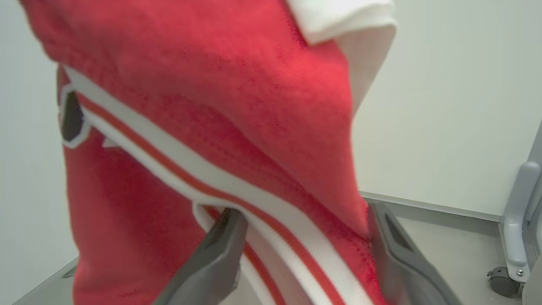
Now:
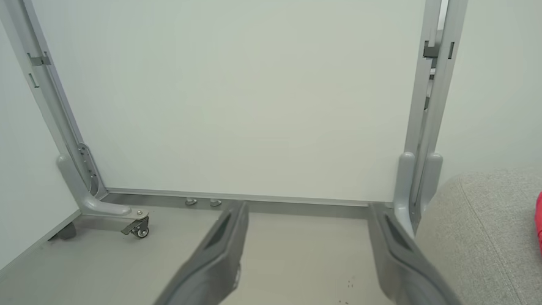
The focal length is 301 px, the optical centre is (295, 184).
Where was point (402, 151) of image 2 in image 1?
[525, 160]
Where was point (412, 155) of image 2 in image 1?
[536, 166]
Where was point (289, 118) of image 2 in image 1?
[395, 113]
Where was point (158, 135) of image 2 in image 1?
hidden
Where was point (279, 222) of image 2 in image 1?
hidden
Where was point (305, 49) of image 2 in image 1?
[426, 39]
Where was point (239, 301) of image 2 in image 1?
hidden
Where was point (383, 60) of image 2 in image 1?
[518, 55]
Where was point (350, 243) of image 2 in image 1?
[445, 254]
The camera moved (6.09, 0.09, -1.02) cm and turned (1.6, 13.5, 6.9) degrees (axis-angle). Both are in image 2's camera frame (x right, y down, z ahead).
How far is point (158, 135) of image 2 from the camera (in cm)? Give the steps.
Match in image 1: hidden, so can't triangulate
Depth by eye ≈ 86.8 cm
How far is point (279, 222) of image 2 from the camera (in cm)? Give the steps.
Match in image 1: hidden, so can't triangulate
Depth by eye ≈ 93.0 cm
